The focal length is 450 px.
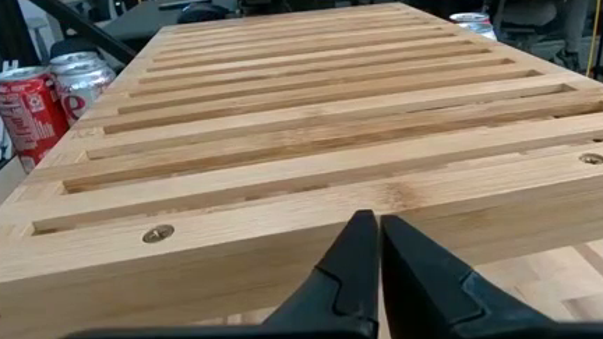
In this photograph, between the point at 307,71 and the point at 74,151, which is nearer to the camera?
the point at 74,151

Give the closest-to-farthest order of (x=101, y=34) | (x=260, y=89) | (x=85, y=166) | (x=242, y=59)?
(x=85, y=166) → (x=260, y=89) → (x=242, y=59) → (x=101, y=34)

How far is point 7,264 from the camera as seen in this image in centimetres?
12.9

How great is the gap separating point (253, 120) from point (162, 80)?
107mm

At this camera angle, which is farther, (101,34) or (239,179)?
(101,34)

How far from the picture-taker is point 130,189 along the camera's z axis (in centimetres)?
16.1

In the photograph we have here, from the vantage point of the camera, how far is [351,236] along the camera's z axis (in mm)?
89

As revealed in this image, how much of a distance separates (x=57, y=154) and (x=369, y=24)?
0.932 ft

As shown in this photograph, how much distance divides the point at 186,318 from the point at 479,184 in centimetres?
9.5

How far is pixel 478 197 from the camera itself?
0.13 metres

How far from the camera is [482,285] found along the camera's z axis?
0.07 meters

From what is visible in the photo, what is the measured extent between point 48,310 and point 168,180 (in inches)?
2.15

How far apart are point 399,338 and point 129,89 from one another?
23.6 cm

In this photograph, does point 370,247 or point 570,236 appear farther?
point 570,236

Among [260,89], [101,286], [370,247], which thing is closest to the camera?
[370,247]

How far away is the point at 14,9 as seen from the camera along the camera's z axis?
669mm

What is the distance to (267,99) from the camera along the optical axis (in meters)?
0.24

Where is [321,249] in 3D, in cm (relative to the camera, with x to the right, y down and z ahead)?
(0.6, 2.2, 13.0)

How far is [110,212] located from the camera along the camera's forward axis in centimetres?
14.9

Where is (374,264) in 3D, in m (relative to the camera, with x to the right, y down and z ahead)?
(0.013, 0.016, 0.077)

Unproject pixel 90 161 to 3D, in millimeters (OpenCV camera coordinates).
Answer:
(-85, -4, 192)

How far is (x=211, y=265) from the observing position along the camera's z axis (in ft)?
0.42

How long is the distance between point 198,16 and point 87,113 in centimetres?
94.6
